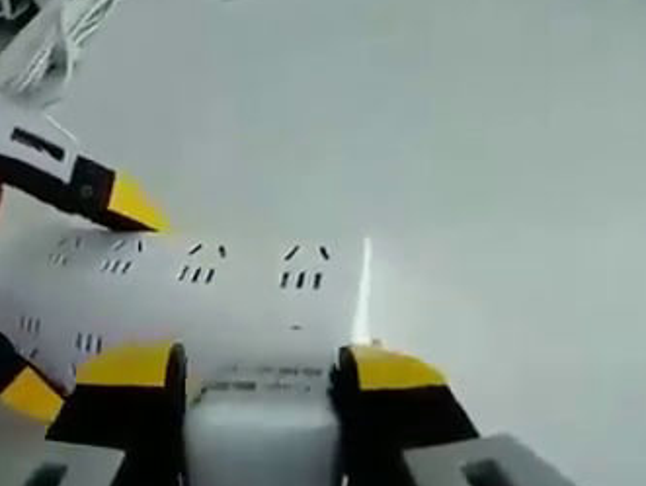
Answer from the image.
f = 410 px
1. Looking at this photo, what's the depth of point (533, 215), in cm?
Depth: 18.2 cm.
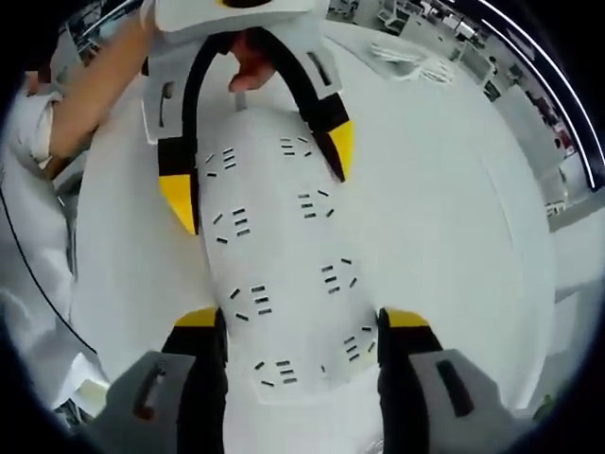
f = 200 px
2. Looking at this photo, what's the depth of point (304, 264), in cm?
Depth: 11.3 cm.
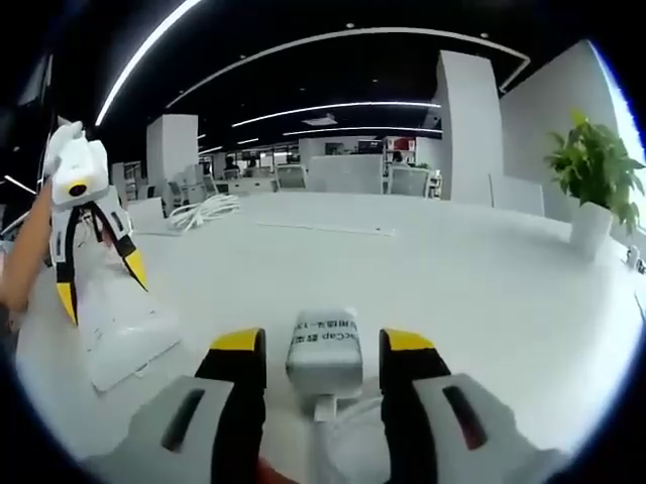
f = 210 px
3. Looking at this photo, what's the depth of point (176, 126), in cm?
Depth: 318.2 cm.
